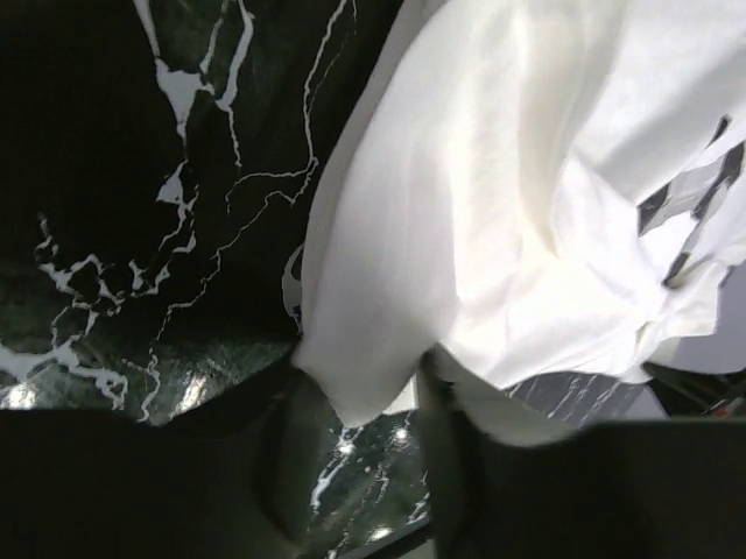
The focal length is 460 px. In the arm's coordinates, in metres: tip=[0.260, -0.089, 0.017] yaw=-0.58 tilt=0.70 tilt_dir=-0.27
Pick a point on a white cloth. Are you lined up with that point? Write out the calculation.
White cloth: pixel (474, 230)
Going straight down, the gripper lands at: (368, 342)
Offset right in the picture ≈ 0.040 m
Offset up in the picture ≈ 0.031 m
Picture right, in the arm's axes = (cos(yaw), sin(yaw)) = (cos(-0.58), sin(-0.58)) = (0.836, -0.548)
Picture up, in the arm's axes = (-sin(yaw), cos(yaw)) = (0.548, 0.836)
Move = offset right * picture right + offset up * picture up = 0.040 * (0.836, -0.548) + 0.031 * (0.548, 0.836) = (0.050, 0.004) m
Target = tip + move = (0.260, -0.089) + (0.050, 0.004) = (0.310, -0.085) m
Distance to move = sqrt(0.050^2 + 0.004^2) = 0.050 m
Lined up (within 0.02 m)? 0.050 >= 0.02, so no
